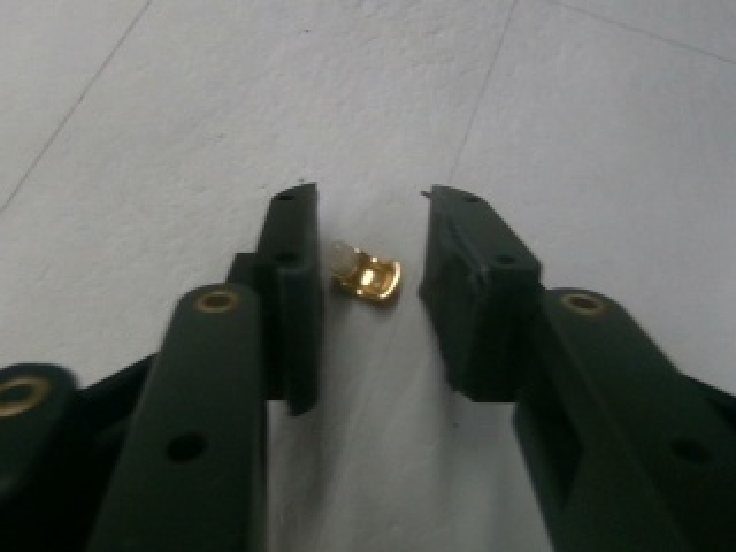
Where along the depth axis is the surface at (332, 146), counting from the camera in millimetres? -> 119 millimetres
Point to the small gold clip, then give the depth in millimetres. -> (366, 277), 106 millimetres
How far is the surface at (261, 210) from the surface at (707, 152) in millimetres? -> 110 millimetres
